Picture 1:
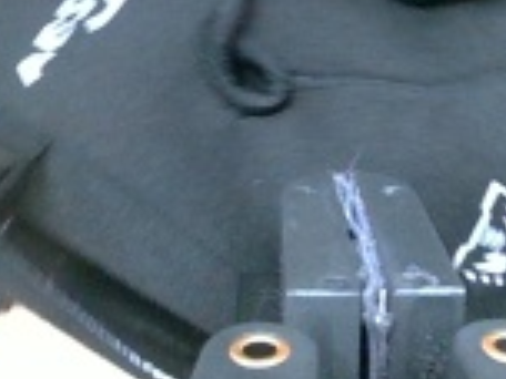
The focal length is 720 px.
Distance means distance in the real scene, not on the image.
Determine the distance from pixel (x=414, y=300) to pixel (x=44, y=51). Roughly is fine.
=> Around 0.11 m
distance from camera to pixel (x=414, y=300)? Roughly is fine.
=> Around 0.07 m
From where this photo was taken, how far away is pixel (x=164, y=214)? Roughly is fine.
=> Around 0.13 m
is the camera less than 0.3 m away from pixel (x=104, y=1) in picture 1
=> Yep
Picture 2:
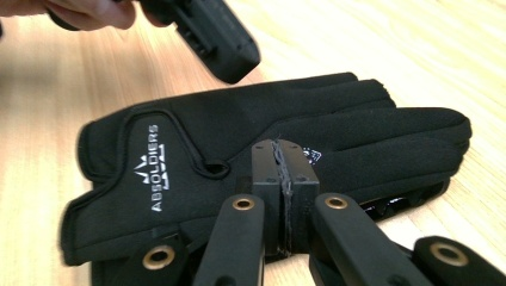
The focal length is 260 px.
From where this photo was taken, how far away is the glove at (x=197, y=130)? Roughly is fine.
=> Around 0.15 m
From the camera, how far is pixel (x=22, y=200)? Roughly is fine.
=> Around 0.16 m
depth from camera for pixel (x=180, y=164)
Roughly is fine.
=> Around 0.13 m
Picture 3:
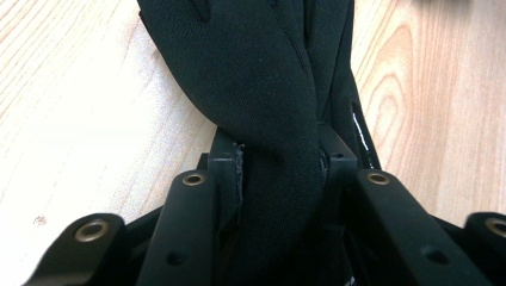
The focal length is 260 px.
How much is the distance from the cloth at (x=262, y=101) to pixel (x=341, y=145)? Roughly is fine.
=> Around 0.03 m
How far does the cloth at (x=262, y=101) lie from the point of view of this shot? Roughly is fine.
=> Around 0.08 m
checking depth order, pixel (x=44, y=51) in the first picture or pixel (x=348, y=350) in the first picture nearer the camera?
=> Pixel (x=348, y=350) in the first picture
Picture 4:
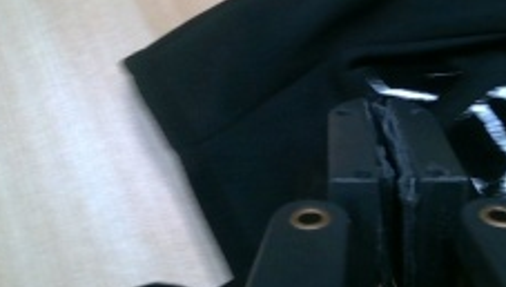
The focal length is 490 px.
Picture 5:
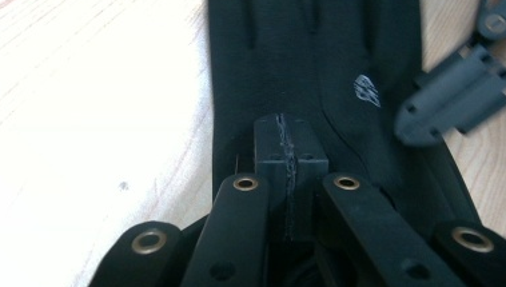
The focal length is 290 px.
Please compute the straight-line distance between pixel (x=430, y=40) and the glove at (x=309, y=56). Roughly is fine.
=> Around 0.09 m
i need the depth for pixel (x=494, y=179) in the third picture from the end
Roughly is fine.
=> Around 0.13 m
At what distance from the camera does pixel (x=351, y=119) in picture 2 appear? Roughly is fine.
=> Around 0.16 m
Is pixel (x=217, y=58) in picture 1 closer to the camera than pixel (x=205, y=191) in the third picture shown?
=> Nope
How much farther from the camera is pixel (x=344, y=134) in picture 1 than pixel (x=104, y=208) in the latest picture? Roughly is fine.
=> 0.04 m
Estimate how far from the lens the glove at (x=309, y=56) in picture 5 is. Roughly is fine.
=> Around 0.13 m
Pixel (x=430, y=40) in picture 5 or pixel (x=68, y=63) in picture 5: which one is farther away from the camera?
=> Pixel (x=430, y=40) in picture 5
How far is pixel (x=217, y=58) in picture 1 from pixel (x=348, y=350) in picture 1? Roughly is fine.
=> Around 0.09 m
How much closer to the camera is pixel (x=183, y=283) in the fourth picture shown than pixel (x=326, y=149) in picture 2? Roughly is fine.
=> 0.02 m
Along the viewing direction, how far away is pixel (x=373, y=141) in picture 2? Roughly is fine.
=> Around 0.16 m
